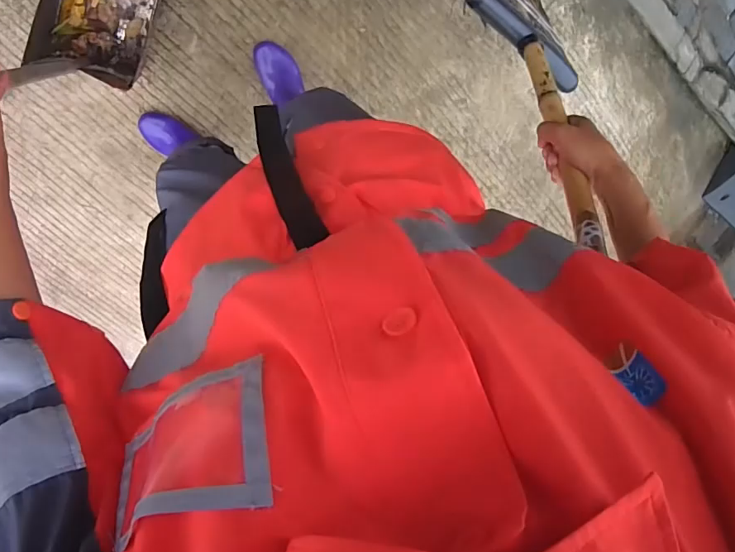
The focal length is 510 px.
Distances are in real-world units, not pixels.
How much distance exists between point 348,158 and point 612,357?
0.32 metres

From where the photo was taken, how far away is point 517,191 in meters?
1.46

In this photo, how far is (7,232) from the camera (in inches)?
12.81

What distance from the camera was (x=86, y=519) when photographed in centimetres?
21.0

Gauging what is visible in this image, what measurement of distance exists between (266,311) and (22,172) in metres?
1.21

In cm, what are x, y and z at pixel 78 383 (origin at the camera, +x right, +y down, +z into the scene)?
(-18.0, 7.3, 28.0)

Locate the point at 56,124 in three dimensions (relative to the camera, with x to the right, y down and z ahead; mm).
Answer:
(-749, -361, 1025)

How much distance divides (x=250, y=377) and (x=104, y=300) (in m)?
1.28

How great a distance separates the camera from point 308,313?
230mm

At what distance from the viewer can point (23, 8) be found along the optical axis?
0.83m

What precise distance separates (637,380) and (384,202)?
0.27 m

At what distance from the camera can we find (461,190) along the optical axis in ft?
1.58

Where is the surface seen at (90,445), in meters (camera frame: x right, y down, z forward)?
(-0.153, 0.101, 0.247)

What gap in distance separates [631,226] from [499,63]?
935 mm

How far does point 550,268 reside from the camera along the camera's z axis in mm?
316

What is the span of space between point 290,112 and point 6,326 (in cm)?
66.3

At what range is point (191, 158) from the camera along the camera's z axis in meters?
0.77

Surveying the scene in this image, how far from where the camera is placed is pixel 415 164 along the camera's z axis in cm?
48.7
